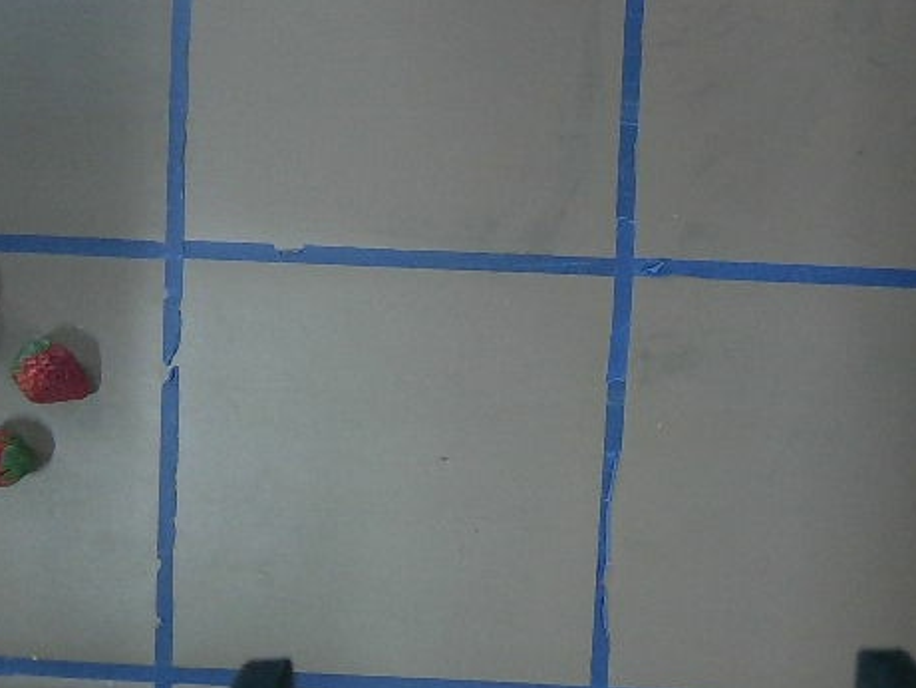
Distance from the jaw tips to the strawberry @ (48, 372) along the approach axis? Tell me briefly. Roughly 317 millimeters ahead of the tips.
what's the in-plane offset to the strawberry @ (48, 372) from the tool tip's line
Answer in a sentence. Adjust 249 millimeters to the left and 11 millimeters up.
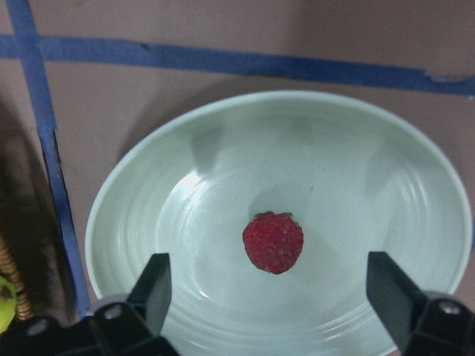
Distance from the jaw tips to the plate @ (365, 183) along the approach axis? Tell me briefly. Roughly 24 millimeters ahead of the tips.
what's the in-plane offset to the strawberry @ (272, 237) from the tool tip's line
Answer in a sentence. Adjust 2 millimeters to the right and 7 millimeters up.
